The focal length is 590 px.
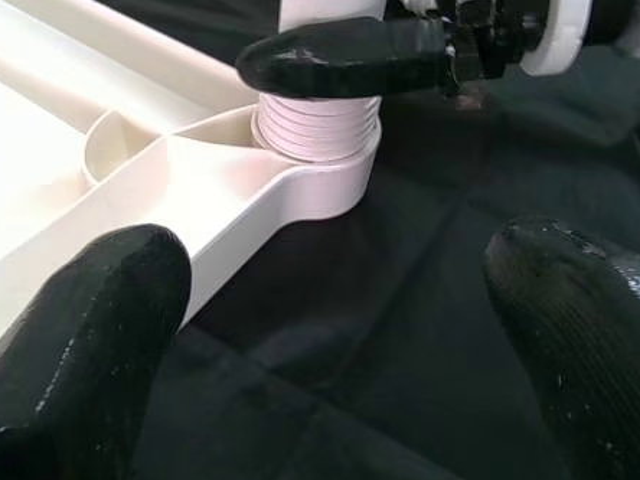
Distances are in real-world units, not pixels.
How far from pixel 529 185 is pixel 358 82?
13.0 centimetres

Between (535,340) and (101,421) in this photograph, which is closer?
(101,421)

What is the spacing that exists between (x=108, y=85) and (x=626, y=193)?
0.250m

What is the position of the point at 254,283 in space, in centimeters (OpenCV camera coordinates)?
(-2.8, 1.8, 24.6)

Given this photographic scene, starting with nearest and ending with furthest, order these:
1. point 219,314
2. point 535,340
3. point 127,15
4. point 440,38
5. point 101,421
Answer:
point 101,421, point 535,340, point 440,38, point 219,314, point 127,15

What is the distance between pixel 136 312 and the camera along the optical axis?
0.076 meters

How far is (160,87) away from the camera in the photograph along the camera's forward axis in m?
0.281

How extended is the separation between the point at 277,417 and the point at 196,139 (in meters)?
0.117

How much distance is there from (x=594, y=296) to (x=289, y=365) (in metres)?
0.166

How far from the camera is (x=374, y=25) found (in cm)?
18.7

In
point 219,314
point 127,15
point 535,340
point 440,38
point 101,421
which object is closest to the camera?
point 101,421

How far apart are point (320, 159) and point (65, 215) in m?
0.098

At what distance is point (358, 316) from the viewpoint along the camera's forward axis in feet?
0.786

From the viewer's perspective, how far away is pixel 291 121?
222 millimetres

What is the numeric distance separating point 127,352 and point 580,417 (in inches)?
2.25

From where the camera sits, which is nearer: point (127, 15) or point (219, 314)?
point (219, 314)

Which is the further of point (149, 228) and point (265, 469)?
point (265, 469)

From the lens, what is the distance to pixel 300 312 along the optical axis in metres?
0.240

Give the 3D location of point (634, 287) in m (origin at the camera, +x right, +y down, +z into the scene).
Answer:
(0.037, 0.005, 0.071)

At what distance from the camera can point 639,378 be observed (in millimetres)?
66

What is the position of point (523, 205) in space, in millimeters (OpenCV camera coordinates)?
(92, -16, 272)

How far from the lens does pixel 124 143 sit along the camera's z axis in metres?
0.256

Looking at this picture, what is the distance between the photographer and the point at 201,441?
210 mm
